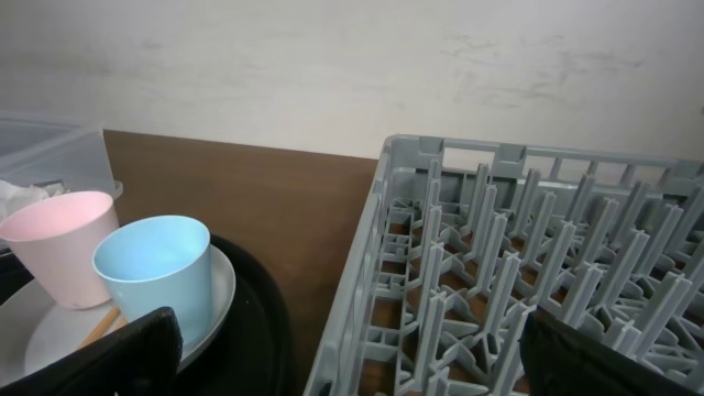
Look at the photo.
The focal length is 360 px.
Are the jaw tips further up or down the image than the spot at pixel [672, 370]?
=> Up.
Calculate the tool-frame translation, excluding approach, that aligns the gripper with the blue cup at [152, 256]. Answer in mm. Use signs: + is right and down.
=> [-161, 93]
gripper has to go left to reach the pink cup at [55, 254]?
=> Yep.
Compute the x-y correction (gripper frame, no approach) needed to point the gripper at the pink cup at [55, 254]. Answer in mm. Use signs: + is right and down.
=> [-225, 81]
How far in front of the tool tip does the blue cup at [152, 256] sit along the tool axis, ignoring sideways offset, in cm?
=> 17.0
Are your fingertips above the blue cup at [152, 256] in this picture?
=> Nope.
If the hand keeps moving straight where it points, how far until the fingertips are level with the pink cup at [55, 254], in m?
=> 0.154
